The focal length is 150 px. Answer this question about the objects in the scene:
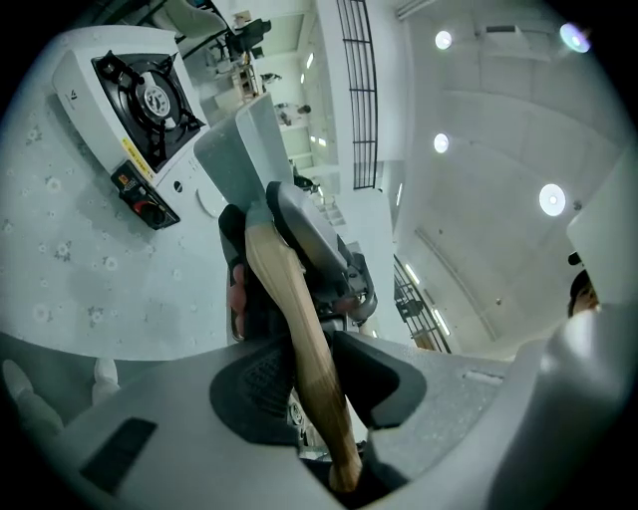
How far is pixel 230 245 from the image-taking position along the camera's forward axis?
0.381ft

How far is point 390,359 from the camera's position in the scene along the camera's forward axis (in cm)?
5.9

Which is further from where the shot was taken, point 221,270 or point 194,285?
point 221,270

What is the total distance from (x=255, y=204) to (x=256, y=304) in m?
0.077

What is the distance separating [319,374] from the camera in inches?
3.08

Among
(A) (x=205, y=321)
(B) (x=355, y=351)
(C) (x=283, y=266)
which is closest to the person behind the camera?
(B) (x=355, y=351)

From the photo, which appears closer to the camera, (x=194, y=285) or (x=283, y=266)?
(x=283, y=266)

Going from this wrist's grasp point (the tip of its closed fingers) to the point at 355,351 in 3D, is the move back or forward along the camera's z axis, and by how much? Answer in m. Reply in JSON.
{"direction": "back", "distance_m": 0.036}

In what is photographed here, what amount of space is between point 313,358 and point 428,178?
16.411 ft

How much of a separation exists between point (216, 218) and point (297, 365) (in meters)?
0.590

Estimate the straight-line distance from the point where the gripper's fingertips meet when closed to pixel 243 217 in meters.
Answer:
0.109

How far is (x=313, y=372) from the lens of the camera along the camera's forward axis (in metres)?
0.079

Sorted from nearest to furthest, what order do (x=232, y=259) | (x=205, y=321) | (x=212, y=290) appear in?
(x=232, y=259) → (x=205, y=321) → (x=212, y=290)

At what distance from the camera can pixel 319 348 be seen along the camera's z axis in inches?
3.31

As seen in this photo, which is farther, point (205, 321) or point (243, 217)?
point (205, 321)

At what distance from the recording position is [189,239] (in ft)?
1.131

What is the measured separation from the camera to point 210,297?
1.160ft

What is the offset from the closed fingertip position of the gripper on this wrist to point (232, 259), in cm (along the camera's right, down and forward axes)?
(-8.4, -5.1, 1.1)

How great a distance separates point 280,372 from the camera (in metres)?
0.075

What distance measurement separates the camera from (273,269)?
0.095 m

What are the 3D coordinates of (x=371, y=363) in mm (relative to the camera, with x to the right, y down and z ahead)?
(26, 53, 63)

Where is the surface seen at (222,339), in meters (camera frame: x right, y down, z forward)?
(-0.253, 0.219, 0.327)

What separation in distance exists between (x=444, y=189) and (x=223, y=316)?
4.843m

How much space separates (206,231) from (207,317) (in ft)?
0.896

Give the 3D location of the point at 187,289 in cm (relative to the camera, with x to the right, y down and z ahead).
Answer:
(-31.7, 8.0, 29.2)

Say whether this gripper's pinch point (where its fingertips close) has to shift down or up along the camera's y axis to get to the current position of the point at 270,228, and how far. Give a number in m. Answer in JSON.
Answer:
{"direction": "up", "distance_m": 0.072}

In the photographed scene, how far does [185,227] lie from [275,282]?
43.6 centimetres
